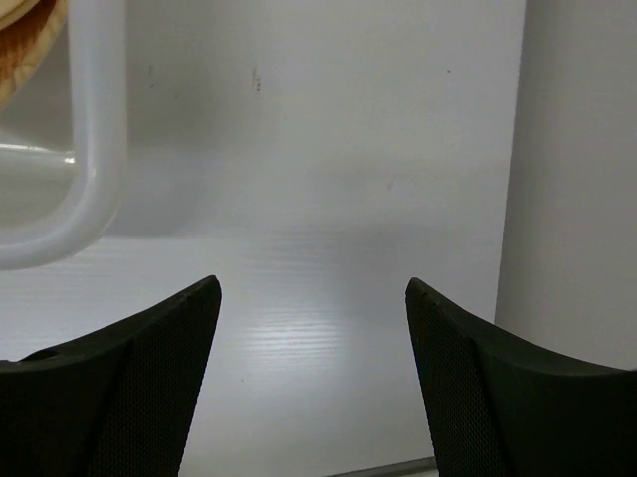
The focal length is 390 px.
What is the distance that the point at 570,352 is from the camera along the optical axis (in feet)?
1.116

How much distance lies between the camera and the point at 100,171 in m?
0.148

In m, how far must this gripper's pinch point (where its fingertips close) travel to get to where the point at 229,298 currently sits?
0.167

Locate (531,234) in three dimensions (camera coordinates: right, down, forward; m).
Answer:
(0.196, -0.002, 0.372)

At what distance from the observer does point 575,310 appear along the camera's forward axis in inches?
13.29

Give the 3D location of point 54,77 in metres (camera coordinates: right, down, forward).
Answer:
(-0.173, -0.101, 0.245)

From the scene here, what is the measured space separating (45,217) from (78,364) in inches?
4.10

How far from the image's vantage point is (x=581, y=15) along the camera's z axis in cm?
32.9

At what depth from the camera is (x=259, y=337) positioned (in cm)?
30.9

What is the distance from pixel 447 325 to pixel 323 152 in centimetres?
22.4

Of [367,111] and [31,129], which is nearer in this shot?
[31,129]

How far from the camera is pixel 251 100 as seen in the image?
11.08 inches

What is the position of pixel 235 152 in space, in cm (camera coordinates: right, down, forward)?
(-6.7, -6.1, 28.4)

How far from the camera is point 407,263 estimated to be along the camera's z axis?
33.7cm

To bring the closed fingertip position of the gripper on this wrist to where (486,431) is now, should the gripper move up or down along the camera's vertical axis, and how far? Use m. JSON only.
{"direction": "down", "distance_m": 0.019}

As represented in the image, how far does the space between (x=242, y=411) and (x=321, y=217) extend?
0.559 feet

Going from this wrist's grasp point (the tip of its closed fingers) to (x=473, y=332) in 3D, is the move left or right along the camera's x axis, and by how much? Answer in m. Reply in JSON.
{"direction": "right", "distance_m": 0.040}

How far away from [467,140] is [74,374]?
0.334 metres

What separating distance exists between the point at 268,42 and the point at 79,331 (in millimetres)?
245

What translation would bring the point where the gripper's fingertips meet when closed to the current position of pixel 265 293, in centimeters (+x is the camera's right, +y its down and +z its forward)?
(-4.3, 2.6, 15.6)

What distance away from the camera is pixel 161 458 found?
0.099 metres

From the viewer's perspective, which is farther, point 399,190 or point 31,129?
point 399,190

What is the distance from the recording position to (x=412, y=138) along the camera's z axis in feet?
1.054

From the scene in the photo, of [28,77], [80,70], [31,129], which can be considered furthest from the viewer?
[31,129]

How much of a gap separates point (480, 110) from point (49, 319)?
370mm

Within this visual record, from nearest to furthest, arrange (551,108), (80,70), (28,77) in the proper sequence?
(80,70) < (28,77) < (551,108)

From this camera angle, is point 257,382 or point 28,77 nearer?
point 28,77
